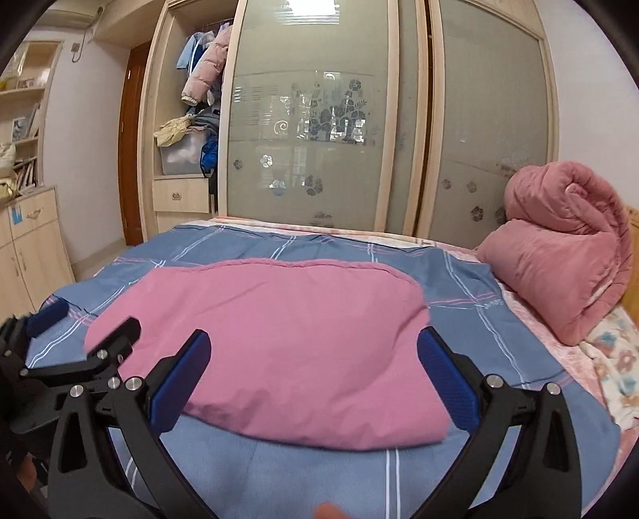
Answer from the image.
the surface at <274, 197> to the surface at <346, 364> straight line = 96.2 cm.
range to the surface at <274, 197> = 111.7 cm.
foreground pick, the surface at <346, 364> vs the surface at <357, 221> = The surface at <346, 364>.
